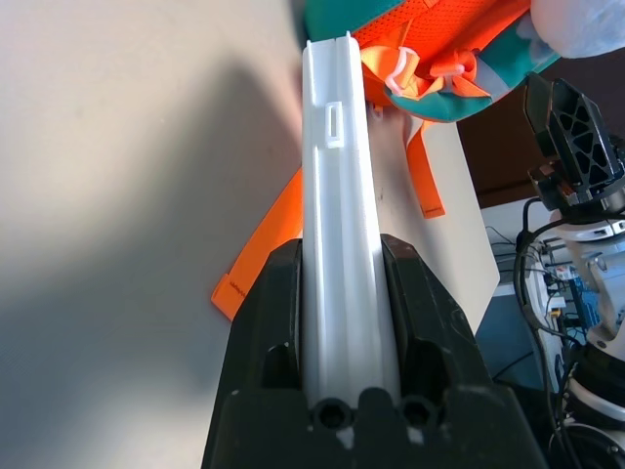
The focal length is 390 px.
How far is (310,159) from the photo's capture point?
123 millimetres

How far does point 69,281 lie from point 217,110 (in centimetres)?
12.7

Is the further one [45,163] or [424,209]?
[424,209]

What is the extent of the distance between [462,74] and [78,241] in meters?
0.29

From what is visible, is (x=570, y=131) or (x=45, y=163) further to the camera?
(x=570, y=131)

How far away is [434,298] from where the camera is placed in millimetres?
87

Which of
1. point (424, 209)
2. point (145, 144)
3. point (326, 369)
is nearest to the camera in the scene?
point (326, 369)

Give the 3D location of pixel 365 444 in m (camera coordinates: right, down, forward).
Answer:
(0.008, 0.032, 0.059)

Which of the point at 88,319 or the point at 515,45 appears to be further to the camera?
the point at 515,45

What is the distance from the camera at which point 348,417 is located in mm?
65

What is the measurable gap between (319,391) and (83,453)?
0.358 ft

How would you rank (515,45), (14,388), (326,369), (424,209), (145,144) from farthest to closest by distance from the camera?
(424,209) > (515,45) > (145,144) > (14,388) > (326,369)

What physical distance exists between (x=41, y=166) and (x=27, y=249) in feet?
0.11

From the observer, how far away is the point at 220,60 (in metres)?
0.23

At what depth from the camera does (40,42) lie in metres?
0.15

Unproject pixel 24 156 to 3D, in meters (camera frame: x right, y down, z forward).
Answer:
(-0.106, -0.029, 0.140)

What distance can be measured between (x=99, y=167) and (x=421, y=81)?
9.96 inches

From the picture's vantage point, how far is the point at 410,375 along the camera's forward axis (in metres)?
0.08

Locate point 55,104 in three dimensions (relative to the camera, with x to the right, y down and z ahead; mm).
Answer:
(-103, -52, 152)

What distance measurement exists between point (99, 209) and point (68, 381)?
0.219 feet

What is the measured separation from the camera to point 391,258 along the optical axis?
4.06 inches

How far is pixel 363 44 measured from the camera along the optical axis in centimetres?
29.0

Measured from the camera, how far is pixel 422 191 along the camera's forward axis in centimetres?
46.8
